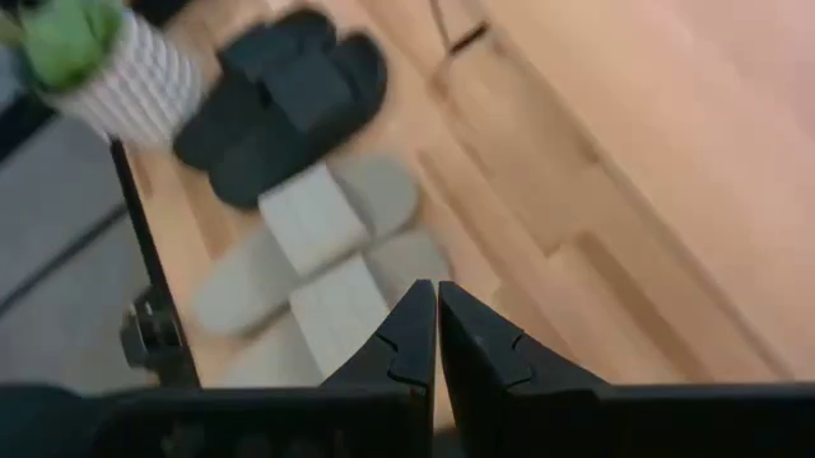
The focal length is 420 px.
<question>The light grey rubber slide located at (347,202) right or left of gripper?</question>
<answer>left</answer>
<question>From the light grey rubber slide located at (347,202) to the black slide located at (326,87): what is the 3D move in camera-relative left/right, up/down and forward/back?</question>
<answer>26 millimeters to the left, 116 millimeters up, 42 millimeters forward</answer>
